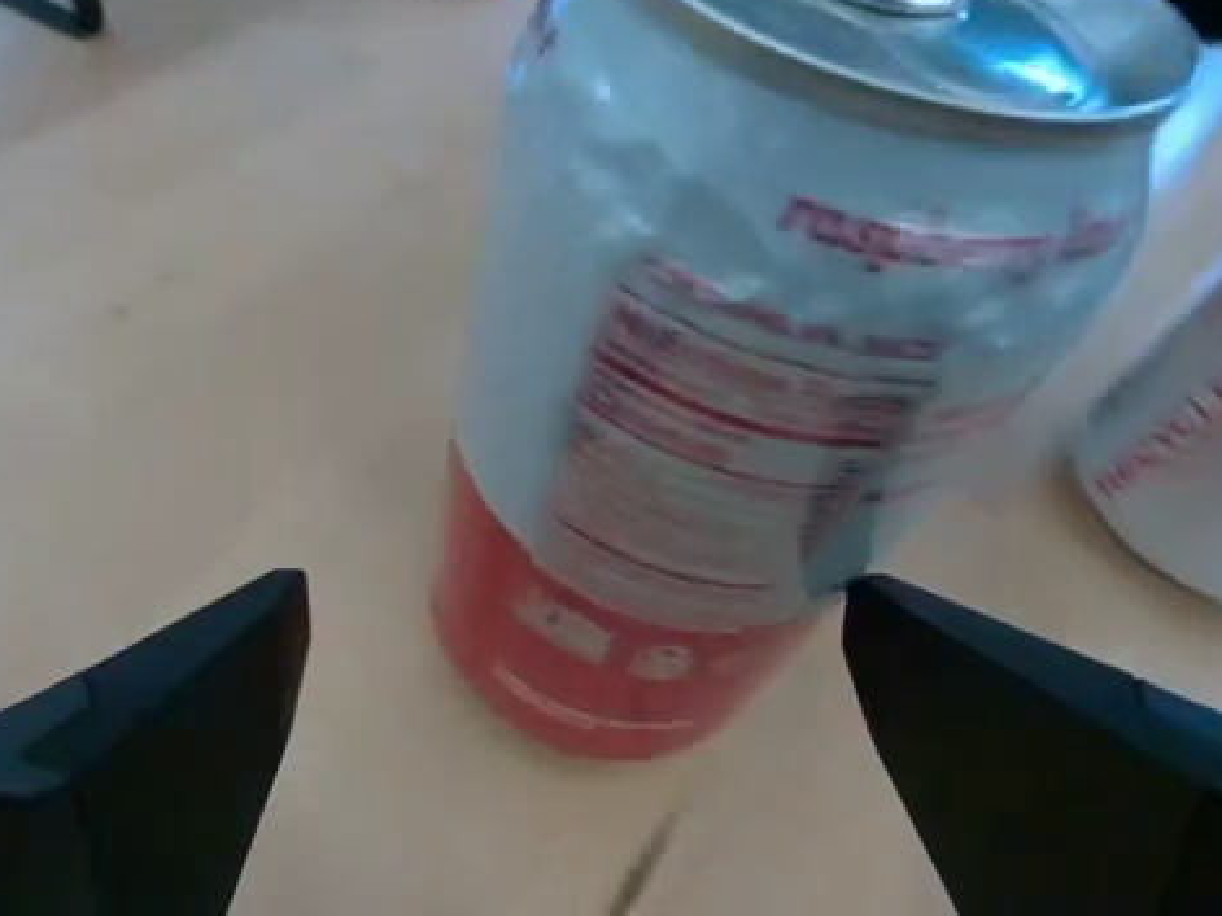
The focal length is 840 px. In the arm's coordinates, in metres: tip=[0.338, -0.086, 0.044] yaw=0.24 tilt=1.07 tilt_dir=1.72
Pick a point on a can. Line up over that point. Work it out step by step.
Can: at (769, 372)
Where the gripper would land: (570, 604)
Gap right in the image ~ 0.008 m
Gap up in the image ~ 0.001 m
Image right, in the arm's axes = (cos(yaw), sin(yaw)) = (cos(0.24), sin(0.24)) = (0.971, 0.238)
Image up, in the arm's axes = (-sin(yaw), cos(yaw)) = (-0.238, 0.971)
Move = gap right * image right + gap up * image up = 0.008 * (0.971, 0.238) + 0.001 * (-0.238, 0.971) = (0.008, 0.003) m
Goal = tip + move = (0.338, -0.086) + (0.008, 0.003) = (0.346, -0.083) m
Length of the move = sqrt(0.008**2 + 0.003**2) = 0.009 m
Lined up to begin with (within 0.02 m)? 0.009 < 0.02, so yes
